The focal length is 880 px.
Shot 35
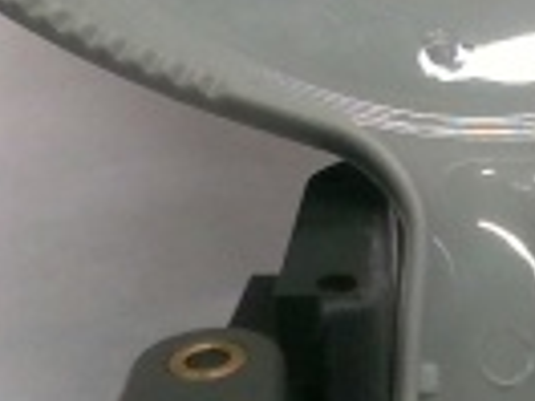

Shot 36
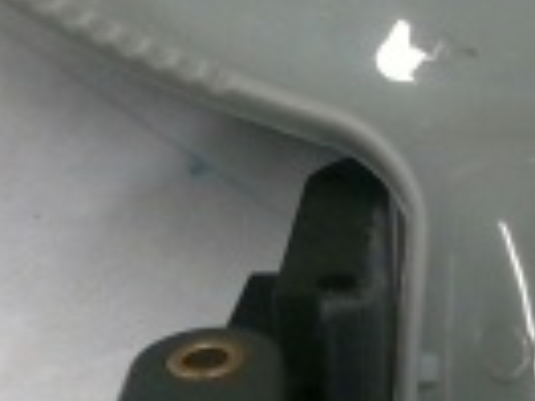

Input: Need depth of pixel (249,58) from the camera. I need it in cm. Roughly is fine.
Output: approximately 12 cm
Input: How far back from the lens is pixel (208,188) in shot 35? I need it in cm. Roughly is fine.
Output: approximately 18 cm
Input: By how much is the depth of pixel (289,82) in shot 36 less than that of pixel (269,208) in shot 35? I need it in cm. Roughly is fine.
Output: 6 cm
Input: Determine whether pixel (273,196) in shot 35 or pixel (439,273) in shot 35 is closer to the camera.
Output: pixel (439,273) in shot 35
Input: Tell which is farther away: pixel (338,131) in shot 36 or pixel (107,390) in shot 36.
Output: pixel (107,390) in shot 36
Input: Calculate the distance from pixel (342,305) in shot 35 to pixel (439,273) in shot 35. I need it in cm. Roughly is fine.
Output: approximately 2 cm
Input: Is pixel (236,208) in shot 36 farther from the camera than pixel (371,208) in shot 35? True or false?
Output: true
